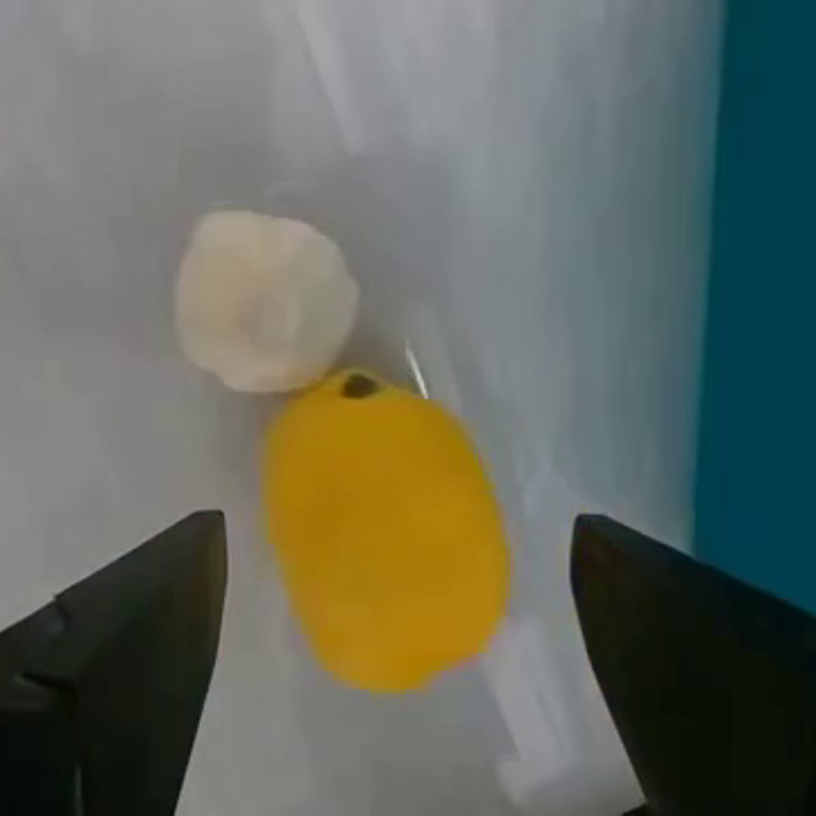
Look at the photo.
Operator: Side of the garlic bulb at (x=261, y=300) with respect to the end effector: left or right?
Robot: left
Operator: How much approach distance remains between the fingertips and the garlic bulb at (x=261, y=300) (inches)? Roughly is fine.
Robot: 1 inch
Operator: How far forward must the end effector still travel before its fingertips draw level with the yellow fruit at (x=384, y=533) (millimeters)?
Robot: 10 millimeters
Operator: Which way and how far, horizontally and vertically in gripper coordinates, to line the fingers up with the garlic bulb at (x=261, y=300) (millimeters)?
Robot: left 23 millimeters, up 30 millimeters
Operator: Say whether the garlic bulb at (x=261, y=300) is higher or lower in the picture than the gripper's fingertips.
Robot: higher
